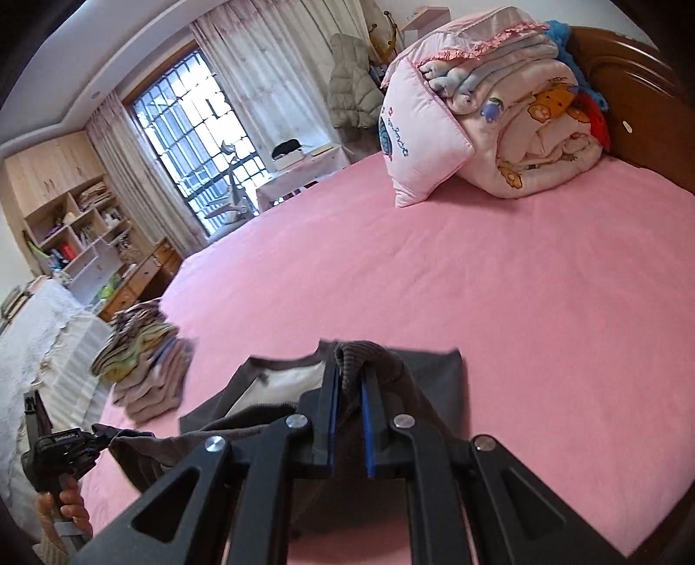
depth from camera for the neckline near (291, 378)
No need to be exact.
43 cm
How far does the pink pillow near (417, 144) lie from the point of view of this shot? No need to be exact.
56 cm
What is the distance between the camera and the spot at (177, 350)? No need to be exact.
63 cm
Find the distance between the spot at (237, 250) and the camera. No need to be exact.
113 cm
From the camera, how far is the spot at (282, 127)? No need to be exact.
190 cm
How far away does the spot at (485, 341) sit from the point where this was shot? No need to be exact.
34 cm
